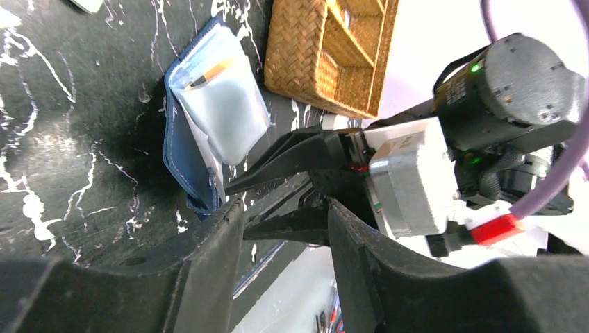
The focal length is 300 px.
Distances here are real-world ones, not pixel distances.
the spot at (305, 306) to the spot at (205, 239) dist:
0.616m
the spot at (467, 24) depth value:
0.626m
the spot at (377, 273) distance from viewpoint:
0.066m
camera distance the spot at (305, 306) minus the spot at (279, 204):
0.202m
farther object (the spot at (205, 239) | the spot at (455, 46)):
The spot at (455, 46)
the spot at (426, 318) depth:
0.050m
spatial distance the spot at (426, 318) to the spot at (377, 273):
0.016m
